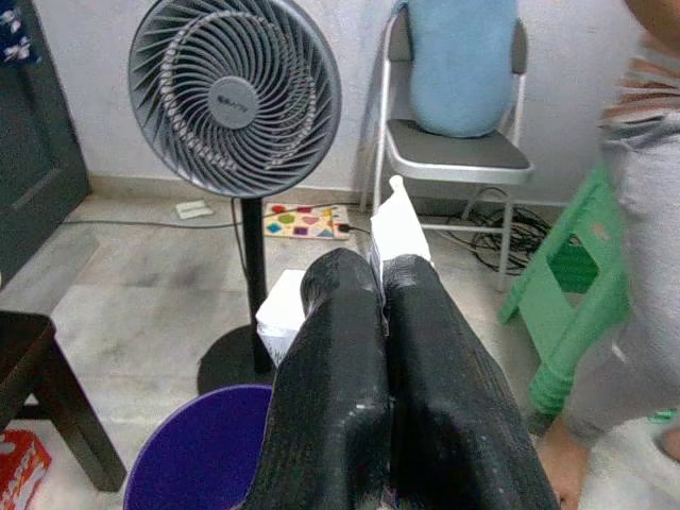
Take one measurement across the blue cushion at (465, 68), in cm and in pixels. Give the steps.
True size: about 26.2 cm
Edge pixels: (413, 68), (511, 68)
Apparent size = 511 - 413 = 98 px
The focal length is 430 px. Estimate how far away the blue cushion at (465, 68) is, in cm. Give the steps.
Depth = focal length * true size / apparent size = 430 * 26.2 / 98 = 115.0 cm
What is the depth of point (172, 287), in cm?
114.4
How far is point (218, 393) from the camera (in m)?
0.624
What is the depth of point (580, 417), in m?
0.776
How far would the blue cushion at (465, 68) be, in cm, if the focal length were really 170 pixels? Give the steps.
Depth = focal length * true size / apparent size = 170 * 26.2 / 98 = 45.4 cm
